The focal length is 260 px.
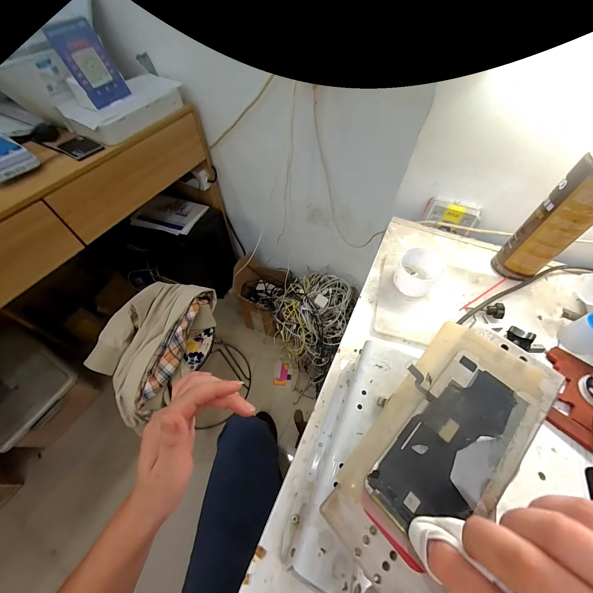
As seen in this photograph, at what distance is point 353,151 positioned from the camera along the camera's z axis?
71.3 cm

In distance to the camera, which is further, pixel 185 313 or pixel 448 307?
pixel 185 313

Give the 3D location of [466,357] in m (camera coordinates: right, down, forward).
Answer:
(0.142, 0.051, 0.220)

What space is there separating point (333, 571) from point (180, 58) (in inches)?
39.43

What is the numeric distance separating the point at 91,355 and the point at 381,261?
0.725 meters

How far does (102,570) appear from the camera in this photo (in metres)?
0.226

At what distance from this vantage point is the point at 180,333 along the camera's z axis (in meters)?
0.663

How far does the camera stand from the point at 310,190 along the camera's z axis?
31.48 inches

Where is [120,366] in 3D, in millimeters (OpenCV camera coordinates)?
(-453, 181, 676)

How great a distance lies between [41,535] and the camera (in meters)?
0.903

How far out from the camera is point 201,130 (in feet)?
2.669

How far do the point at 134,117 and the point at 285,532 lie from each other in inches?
33.21

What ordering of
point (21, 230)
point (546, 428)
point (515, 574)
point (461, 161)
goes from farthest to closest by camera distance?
point (21, 230), point (461, 161), point (546, 428), point (515, 574)

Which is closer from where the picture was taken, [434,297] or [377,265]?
[434,297]

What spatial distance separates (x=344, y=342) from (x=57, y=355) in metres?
1.132

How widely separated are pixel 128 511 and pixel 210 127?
94.0cm

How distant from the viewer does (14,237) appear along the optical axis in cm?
57.5

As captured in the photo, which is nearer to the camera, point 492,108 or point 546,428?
point 546,428

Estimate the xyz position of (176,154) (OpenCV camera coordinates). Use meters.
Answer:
(-0.365, -0.430, 0.799)

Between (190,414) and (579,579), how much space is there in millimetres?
249

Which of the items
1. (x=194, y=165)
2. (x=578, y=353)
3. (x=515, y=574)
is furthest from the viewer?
(x=194, y=165)

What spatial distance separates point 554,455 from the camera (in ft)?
1.016

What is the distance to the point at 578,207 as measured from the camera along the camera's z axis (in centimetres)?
33.4
